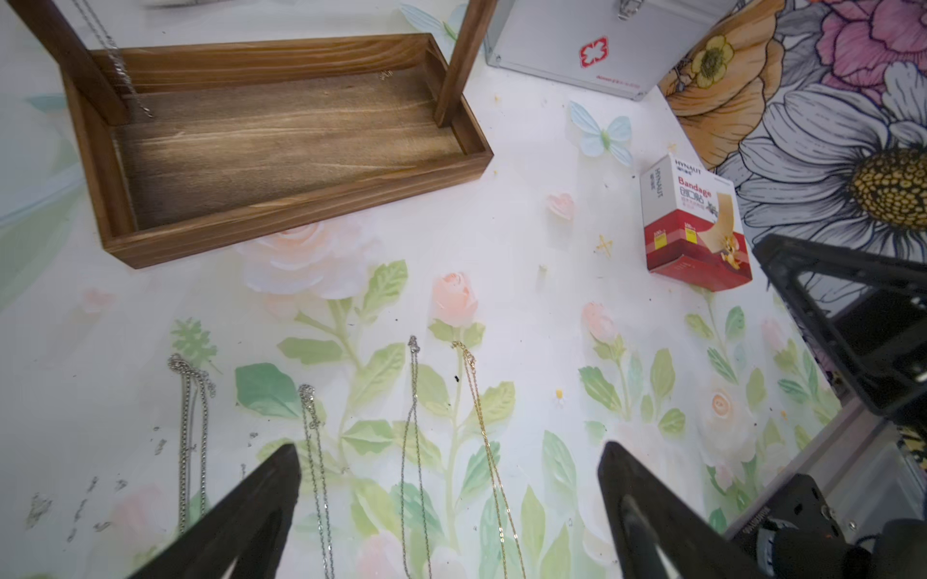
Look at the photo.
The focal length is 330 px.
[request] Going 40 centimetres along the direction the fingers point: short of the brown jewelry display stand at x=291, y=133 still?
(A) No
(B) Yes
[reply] A
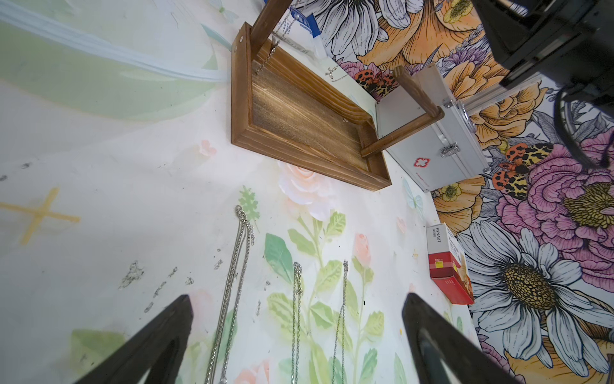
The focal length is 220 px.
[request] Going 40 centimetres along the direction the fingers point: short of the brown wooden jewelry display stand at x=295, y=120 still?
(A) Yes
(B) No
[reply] B
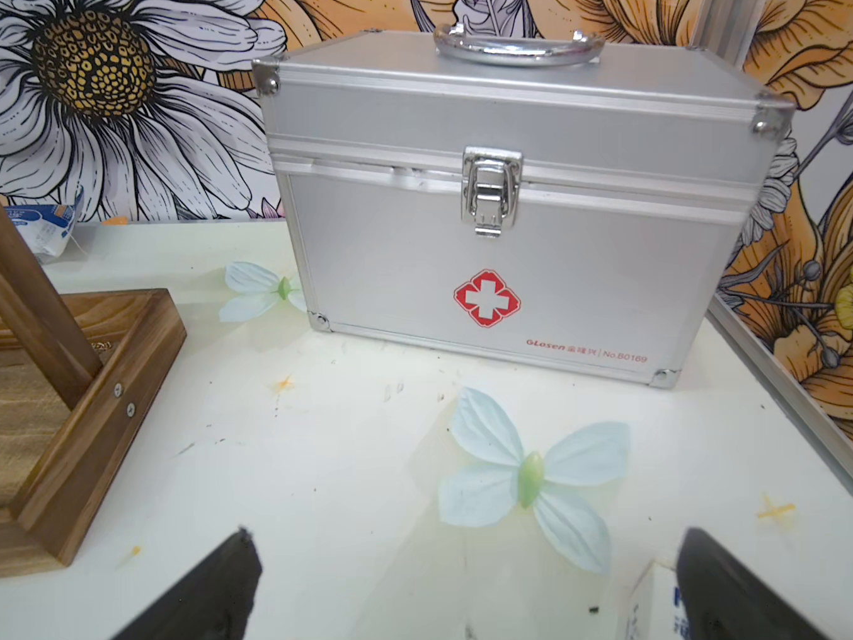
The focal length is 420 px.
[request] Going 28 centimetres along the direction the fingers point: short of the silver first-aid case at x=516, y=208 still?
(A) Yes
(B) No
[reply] B
